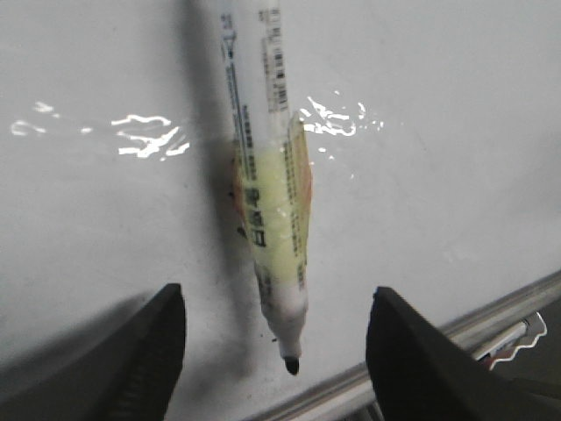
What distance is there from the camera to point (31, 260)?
0.347ft

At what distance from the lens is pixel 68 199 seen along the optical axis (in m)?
0.107

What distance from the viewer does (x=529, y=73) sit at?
204 millimetres

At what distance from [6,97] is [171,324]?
6.2cm

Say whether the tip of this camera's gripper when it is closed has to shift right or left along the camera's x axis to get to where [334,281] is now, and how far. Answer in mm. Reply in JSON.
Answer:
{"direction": "right", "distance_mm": 21}

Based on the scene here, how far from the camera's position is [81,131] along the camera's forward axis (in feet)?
0.348

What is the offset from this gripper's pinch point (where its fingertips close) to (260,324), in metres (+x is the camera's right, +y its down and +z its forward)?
(-0.007, 0.012, 0.032)

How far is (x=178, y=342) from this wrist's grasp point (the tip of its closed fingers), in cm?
2.8

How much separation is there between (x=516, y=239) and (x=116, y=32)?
0.722ft

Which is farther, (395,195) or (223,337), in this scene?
(395,195)

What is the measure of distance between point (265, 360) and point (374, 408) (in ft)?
0.240

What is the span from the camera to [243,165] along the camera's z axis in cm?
10.7

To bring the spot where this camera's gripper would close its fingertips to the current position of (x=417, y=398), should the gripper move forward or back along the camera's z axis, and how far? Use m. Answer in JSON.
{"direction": "back", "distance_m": 0.035}

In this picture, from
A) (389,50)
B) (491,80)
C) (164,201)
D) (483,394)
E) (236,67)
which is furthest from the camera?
(491,80)

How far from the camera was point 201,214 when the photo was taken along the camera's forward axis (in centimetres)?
12.7

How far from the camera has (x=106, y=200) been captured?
0.112m

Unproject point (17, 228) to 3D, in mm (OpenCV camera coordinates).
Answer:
(-62, 8, 103)

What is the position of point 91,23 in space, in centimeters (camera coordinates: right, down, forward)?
(-4.5, -4.0, 10.3)

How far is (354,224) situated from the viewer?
6.41 inches

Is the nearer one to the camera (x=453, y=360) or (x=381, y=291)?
(x=453, y=360)

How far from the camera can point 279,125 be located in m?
0.104

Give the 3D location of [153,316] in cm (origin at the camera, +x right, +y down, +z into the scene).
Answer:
(-2.7, 2.6, 9.1)

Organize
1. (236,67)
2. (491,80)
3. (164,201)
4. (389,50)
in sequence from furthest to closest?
(491,80) > (389,50) > (164,201) > (236,67)

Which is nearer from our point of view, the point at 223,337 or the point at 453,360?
the point at 453,360

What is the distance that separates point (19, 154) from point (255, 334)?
0.090 meters

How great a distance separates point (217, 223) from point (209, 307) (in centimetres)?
2.7
